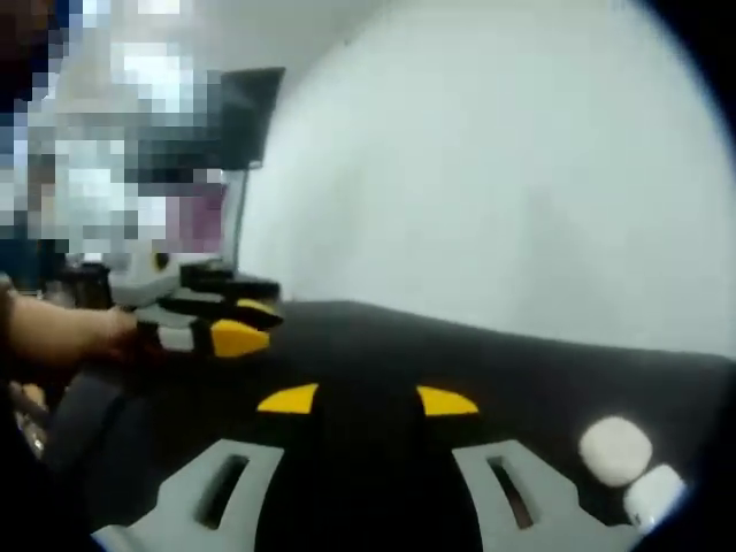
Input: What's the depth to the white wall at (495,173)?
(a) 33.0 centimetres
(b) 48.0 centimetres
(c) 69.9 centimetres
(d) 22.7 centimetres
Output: (b)
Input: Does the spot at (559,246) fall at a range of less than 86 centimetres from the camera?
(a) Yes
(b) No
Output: (a)
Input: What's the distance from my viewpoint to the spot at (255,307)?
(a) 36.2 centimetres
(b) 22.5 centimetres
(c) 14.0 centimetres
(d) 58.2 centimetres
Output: (b)
